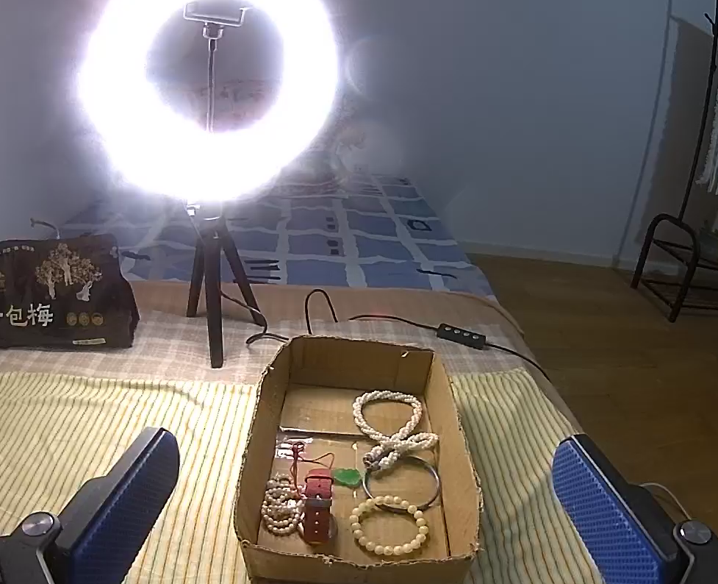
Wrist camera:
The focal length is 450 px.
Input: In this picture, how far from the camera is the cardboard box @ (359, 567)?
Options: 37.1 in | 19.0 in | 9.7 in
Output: 9.7 in
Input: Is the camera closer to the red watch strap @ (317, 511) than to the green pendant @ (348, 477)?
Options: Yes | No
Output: Yes
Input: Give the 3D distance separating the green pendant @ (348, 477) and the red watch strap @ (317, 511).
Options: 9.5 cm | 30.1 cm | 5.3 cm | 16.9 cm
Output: 9.5 cm
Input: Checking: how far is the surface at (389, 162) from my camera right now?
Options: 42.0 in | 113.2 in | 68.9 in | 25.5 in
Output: 68.9 in
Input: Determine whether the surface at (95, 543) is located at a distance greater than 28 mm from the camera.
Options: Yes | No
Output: Yes
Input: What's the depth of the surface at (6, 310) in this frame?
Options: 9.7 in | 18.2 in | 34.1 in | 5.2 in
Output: 18.2 in
